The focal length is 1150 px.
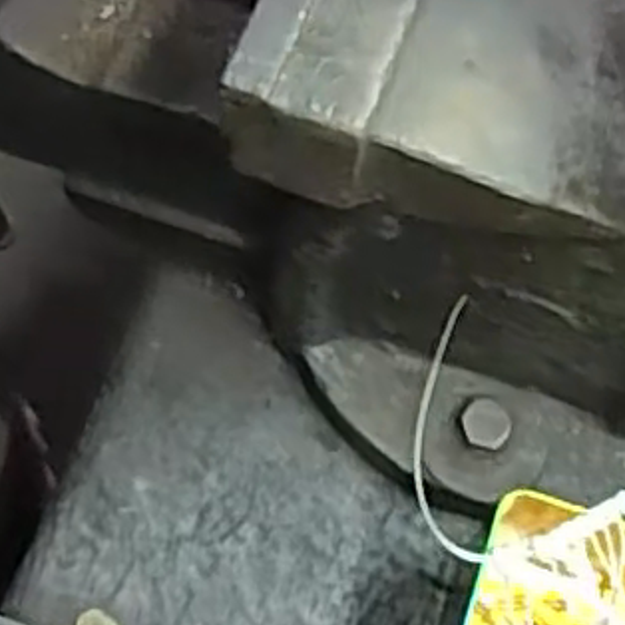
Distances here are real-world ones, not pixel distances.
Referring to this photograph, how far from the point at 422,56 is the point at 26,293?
1240mm

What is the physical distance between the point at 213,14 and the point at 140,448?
0.212 meters

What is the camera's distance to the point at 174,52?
47.6 cm

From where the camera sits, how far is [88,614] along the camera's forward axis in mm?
546

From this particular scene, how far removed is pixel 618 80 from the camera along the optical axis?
387mm

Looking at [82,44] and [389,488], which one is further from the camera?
[389,488]

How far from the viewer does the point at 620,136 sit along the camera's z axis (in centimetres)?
38.3

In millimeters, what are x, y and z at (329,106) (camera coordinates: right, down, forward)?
(5, -61, 337)

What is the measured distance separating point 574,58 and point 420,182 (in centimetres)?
7.3

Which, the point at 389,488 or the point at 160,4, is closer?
the point at 160,4

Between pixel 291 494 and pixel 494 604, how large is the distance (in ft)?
0.351

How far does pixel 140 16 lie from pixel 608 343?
0.787ft

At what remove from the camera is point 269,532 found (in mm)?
561

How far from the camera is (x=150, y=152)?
515 mm

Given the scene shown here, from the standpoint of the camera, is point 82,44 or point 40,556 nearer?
point 82,44

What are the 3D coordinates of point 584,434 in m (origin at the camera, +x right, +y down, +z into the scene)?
(0.127, 0.057, 0.543)

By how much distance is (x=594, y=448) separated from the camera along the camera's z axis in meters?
0.538

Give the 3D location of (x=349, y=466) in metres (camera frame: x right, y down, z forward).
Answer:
(0.018, 0.073, 0.568)

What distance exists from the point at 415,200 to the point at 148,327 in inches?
9.89

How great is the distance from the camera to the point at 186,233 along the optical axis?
1.874 ft

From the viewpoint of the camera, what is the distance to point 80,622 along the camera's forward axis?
1.787 feet
